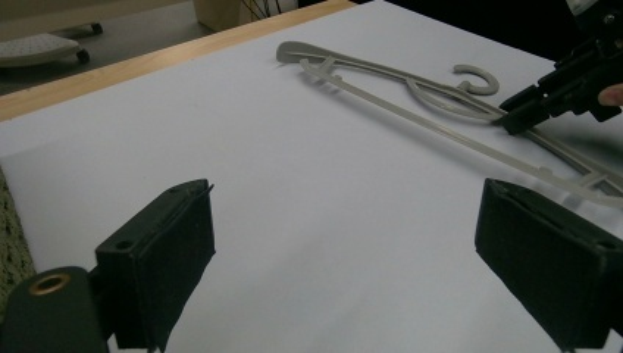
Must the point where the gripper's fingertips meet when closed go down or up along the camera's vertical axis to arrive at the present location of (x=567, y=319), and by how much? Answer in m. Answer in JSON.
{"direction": "down", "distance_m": 0.022}

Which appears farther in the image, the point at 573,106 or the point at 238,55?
the point at 238,55

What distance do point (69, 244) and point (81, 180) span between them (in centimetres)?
6.6

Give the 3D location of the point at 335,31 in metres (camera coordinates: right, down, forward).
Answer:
(0.037, -0.225, 0.495)

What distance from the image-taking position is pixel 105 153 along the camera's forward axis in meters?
0.291

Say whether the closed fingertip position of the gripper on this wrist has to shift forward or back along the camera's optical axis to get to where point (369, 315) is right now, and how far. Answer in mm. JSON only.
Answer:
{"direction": "forward", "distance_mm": 87}

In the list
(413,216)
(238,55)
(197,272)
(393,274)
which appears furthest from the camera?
(238,55)

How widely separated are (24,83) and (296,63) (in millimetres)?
1632

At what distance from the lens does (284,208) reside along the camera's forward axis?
256 mm

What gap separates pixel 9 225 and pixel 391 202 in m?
0.274

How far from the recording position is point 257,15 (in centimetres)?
162.7

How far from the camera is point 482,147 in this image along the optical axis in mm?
311

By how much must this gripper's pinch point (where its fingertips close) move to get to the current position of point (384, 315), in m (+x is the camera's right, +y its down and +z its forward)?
(0.036, 0.080, 0.087)

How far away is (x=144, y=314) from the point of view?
0.208 ft

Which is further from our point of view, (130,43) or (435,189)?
(130,43)

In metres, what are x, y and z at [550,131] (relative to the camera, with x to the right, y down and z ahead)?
(0.254, -0.048, 0.336)

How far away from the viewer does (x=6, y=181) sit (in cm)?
26.3

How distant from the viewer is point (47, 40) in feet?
4.795

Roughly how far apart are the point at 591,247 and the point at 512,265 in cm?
2.3

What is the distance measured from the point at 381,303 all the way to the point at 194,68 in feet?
1.161

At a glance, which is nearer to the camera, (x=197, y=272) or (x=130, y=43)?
(x=197, y=272)

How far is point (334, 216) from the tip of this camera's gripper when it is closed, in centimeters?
14.0

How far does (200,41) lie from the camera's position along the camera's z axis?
1.598ft

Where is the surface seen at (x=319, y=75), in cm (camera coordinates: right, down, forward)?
(0.9, -12.5, 39.5)

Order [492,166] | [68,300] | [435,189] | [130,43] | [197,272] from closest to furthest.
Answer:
[68,300] < [197,272] < [435,189] < [492,166] < [130,43]

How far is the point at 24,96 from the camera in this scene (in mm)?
373

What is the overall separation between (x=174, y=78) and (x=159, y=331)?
375 millimetres
